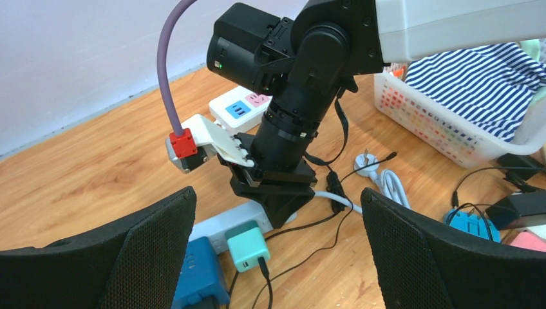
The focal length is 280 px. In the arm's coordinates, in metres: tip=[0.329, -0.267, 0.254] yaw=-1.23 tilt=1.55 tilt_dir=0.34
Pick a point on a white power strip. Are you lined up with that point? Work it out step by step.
White power strip: at (237, 107)
Spot straight below the gripper: (279, 295)
Gap right in the picture ≈ -0.075 m
Gap up in the picture ≈ 0.286 m
Picture right, in the arm's axes = (cos(yaw), sin(yaw)) = (cos(-1.23), sin(-1.23)) = (0.334, -0.942)
Picture up, in the arm's axes = (-sin(yaw), cos(yaw)) = (0.942, 0.334)
Move = gap right × picture right + gap up × picture up = -0.075 × (0.334, -0.942) + 0.286 × (0.942, 0.334) = (0.244, 0.166) m
New position = tip + move = (0.329, -0.267) + (0.244, 0.166) = (0.573, -0.101) m
Length of the move = √(0.244² + 0.166²) = 0.295 m
Lined up (within 0.02 m)? 0.295 ≥ 0.02, so no
